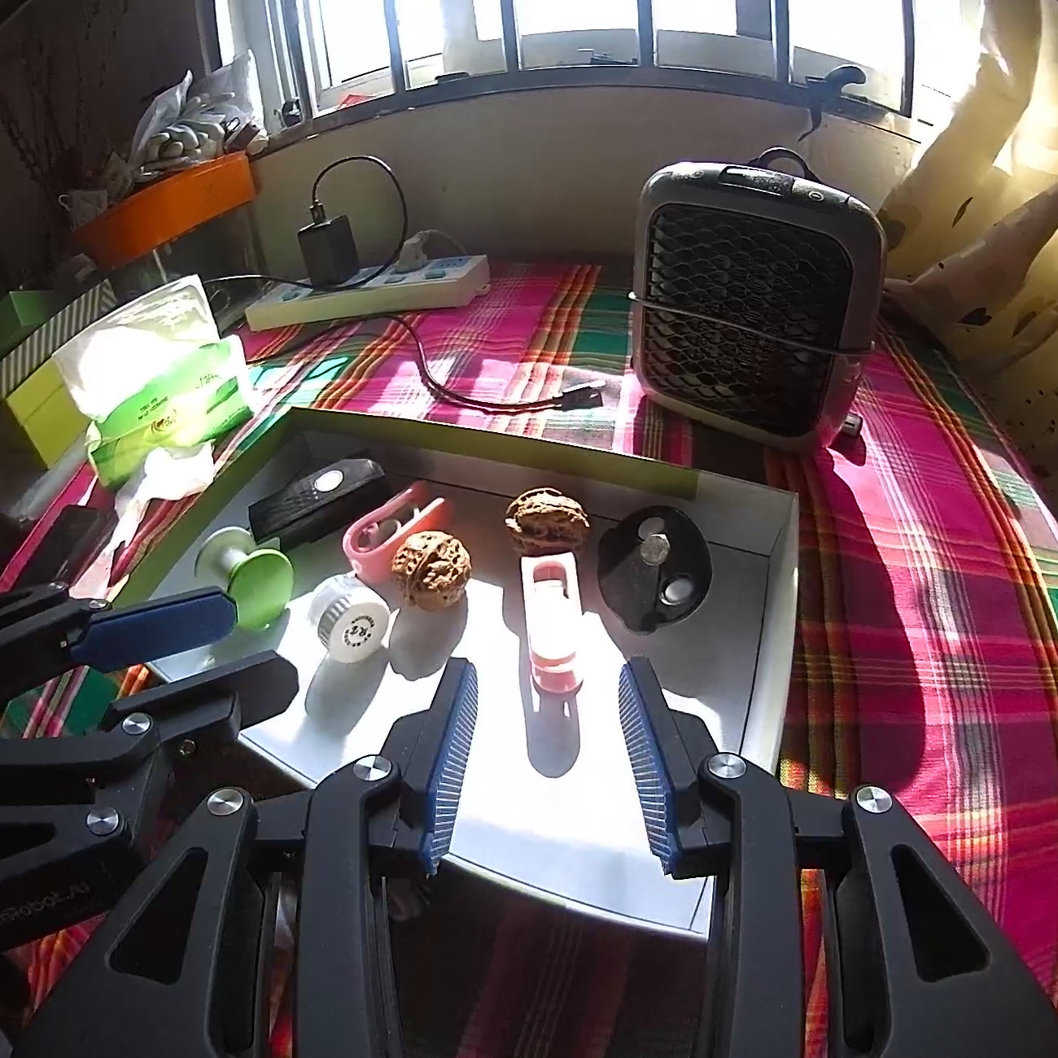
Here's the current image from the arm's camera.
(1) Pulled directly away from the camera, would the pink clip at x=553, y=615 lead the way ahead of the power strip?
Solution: no
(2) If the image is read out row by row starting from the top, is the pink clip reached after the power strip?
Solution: yes
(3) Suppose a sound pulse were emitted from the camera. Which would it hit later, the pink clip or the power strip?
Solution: the power strip
